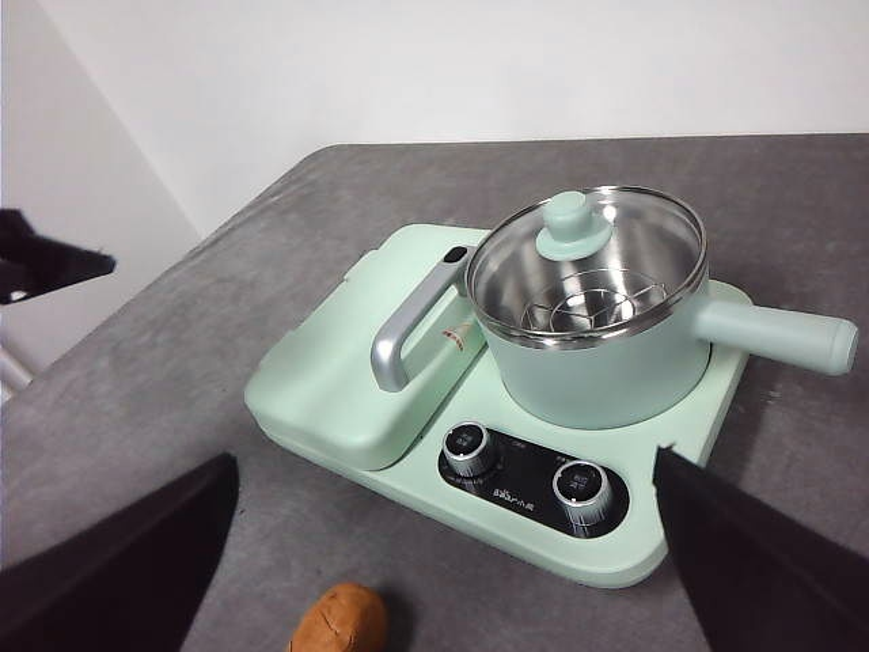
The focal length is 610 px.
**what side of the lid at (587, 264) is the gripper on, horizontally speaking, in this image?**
left

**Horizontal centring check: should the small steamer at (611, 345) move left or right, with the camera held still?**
left

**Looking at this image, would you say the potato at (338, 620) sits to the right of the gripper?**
Nope

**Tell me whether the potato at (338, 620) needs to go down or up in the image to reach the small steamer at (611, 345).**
up

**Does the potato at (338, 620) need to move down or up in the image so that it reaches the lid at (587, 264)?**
up

